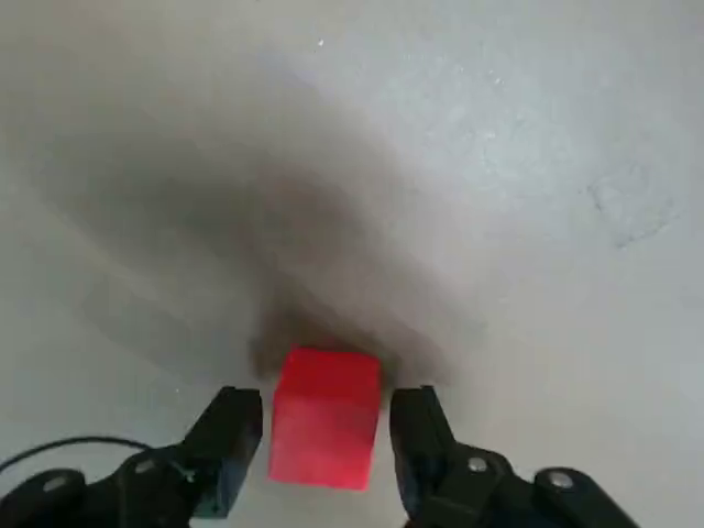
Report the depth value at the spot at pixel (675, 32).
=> Roughly 13.8 cm.
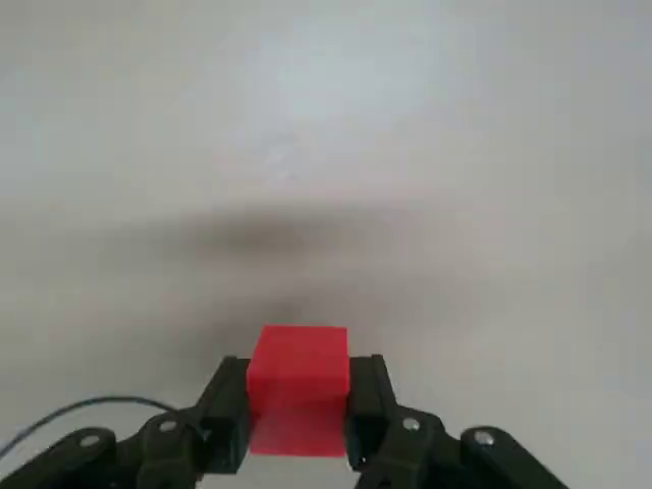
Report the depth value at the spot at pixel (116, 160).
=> Roughly 22.5 cm.
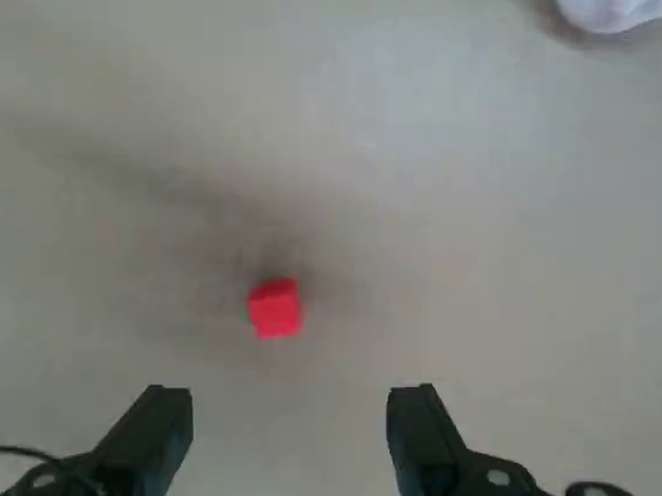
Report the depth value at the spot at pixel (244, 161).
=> Roughly 35.8 cm.
